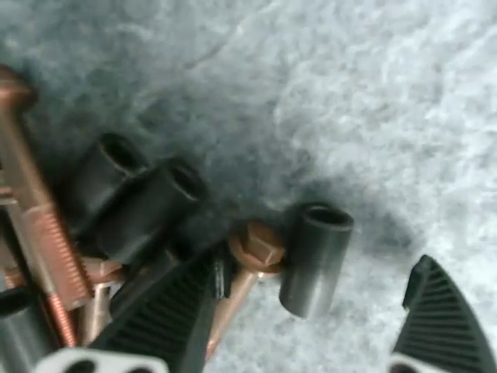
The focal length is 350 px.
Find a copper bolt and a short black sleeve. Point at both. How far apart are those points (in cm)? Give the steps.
Copper bolt: pixel (260, 247), depth ≈ 10.8 cm
Short black sleeve: pixel (314, 260), depth ≈ 10.5 cm
Difference across the image ≈ 1.7 cm
Depth difference = 10.8 − 10.5 = 0.3 cm
Distance = √(difference across the image² + depth difference²) = √(1.7² + 0.3²) = 1.7 cm
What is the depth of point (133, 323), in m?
0.083
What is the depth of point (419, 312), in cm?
9.0
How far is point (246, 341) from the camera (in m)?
0.132
